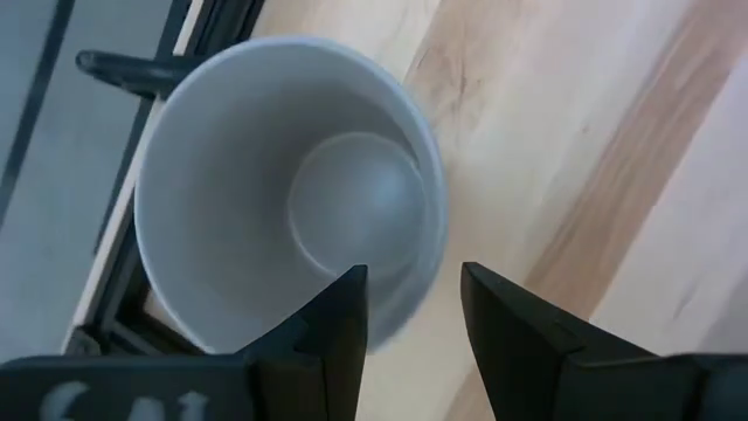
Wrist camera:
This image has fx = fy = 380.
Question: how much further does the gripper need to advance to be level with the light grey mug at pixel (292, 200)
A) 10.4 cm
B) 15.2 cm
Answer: A)

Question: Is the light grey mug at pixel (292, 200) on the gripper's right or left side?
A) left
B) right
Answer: A)

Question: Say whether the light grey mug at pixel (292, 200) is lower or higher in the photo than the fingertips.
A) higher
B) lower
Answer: A)

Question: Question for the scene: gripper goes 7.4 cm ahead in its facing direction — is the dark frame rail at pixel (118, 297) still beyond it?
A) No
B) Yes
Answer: B)

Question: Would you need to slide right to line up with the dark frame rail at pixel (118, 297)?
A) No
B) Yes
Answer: A)

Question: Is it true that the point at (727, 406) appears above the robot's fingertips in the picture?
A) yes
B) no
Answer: B)

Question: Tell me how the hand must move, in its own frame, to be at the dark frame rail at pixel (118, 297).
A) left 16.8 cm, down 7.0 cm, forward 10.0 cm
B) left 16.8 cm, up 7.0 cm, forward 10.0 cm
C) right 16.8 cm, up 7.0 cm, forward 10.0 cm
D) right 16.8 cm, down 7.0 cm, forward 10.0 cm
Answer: A)

